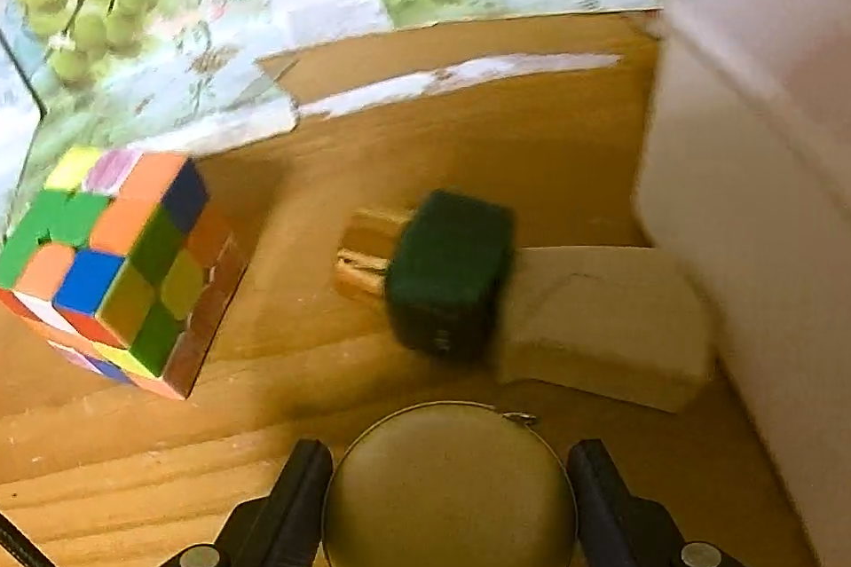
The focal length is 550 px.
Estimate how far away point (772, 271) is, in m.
0.117
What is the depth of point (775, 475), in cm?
14.0
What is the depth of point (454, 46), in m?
0.246
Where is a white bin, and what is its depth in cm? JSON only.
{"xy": [844, 253], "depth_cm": 8.9}
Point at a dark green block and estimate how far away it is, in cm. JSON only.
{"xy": [451, 275], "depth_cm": 13.4}
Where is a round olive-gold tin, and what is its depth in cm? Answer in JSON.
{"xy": [449, 519], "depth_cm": 9.9}
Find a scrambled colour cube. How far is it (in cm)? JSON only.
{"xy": [121, 271], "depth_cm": 11.7}
